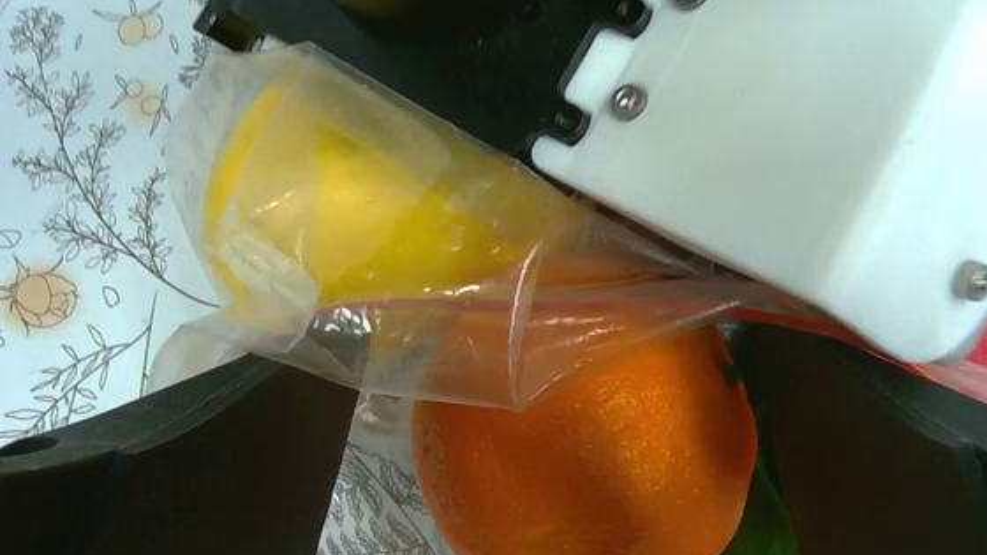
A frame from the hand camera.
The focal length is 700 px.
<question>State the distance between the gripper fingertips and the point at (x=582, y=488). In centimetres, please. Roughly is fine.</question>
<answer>4 centimetres</answer>
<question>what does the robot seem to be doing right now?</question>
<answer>grasping or handling an orange</answer>
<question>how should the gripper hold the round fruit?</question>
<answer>gently, so it doesn't bruise</answer>
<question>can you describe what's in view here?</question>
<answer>a round orange fruit sits between dark gripper fingers, with a yellow item in clear plastic next to it. a white plate with screws and some black parts fill the upper right. underneath is a pale surface printed with plants and fruit.</answer>
